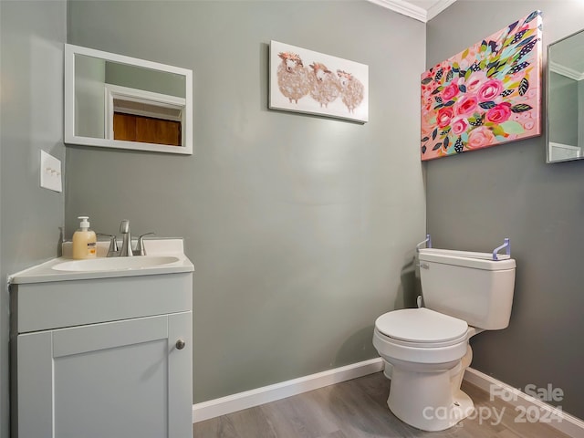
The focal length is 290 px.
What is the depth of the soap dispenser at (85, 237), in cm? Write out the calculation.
Edges: (84, 215), (84, 259)
Actual size ≈ 17.0 cm
Size in the image = 259 − 215 = 44 px
Distance from the camera = focal length × actual size / size in the image = 290 × 17.0 / 44 = 112.0 cm
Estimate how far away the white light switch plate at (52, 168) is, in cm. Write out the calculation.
Edges: (48, 153), (50, 190)
Actual size ≈ 13.3 cm
Size in the image = √((50 − 48)² + (190 − 153)²) = 37 px
Distance from the camera = focal length × actual size / size in the image = 290 × 13.3 / 37 = 104.2 cm
